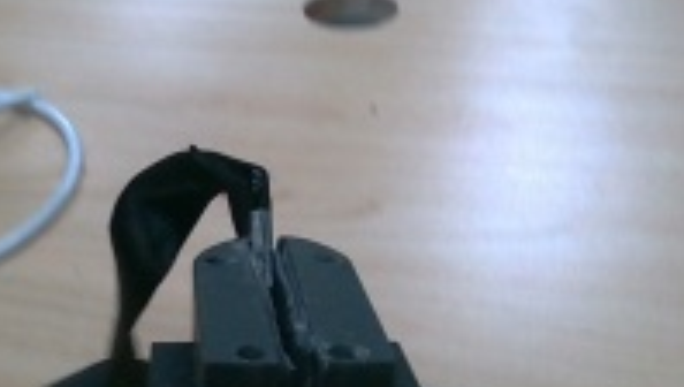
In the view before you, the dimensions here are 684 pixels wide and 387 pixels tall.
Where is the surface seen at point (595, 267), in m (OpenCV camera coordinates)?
(0.080, 0.025, 0.259)

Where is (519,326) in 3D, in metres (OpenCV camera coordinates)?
(0.052, 0.041, 0.237)

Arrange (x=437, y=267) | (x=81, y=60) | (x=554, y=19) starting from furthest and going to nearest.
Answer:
(x=554, y=19) → (x=81, y=60) → (x=437, y=267)

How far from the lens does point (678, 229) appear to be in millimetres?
275

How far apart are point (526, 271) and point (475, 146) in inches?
2.80

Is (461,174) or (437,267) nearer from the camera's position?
(437,267)

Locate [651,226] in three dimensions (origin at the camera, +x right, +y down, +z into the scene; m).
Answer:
(0.102, 0.012, 0.276)

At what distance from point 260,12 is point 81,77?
10.5cm

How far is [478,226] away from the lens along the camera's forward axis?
10.75 inches

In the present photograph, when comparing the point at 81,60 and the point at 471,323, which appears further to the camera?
the point at 81,60

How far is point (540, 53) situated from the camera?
0.37 m

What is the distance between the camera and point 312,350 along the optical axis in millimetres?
82

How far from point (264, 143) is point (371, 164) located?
0.04 meters

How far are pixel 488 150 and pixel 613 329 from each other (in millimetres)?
95

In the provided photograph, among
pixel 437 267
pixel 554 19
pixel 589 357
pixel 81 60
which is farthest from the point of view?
pixel 554 19

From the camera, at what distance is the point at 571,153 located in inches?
12.16

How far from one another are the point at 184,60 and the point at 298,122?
7.9 centimetres

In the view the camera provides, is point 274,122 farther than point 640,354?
Yes

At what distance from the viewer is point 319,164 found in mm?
300

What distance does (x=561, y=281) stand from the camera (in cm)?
25.3

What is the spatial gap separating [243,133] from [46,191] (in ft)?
0.28

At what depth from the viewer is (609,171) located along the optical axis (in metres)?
0.30

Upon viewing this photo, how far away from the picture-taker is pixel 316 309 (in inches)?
3.56
